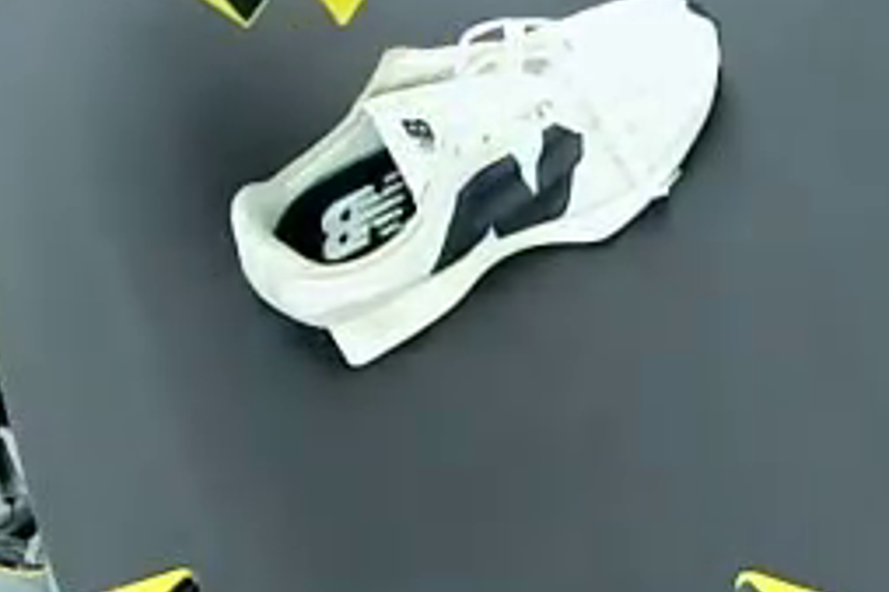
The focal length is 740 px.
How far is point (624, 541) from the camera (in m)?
0.36
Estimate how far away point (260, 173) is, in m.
0.47
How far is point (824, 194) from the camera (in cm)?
38.4
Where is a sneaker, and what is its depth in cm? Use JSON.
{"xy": [484, 152], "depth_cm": 33.9}
